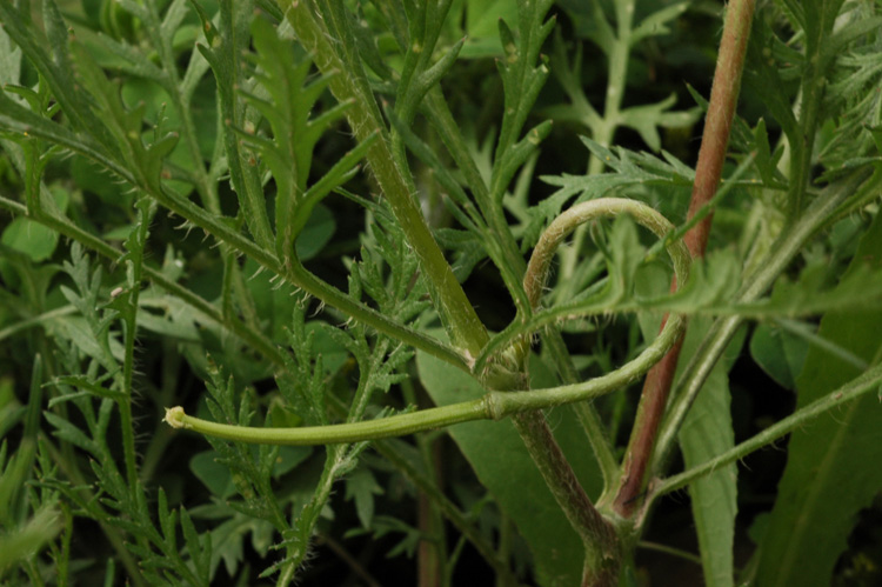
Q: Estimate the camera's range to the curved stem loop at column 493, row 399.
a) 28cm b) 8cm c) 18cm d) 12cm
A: c
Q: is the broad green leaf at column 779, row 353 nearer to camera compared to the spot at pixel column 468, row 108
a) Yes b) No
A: a
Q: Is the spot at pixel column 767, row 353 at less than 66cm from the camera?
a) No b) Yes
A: b
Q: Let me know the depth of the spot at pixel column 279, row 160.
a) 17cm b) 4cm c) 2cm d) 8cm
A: a
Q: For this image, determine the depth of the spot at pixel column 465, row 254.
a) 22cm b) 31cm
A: a
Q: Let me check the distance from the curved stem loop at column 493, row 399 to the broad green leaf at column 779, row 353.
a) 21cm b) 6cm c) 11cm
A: c
